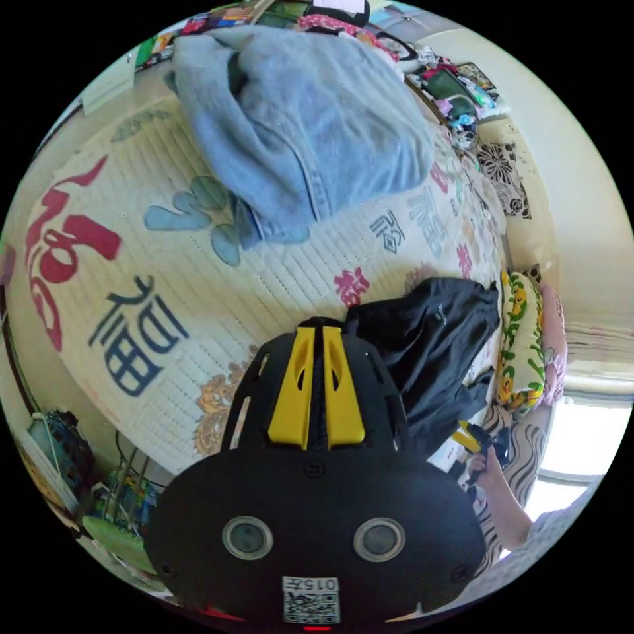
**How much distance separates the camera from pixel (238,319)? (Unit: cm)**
13.9

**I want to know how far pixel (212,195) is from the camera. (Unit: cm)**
12.4

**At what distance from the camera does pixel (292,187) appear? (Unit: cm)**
7.7

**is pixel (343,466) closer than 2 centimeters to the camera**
No

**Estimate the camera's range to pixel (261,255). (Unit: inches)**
5.8

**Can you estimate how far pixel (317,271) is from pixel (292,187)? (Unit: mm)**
97

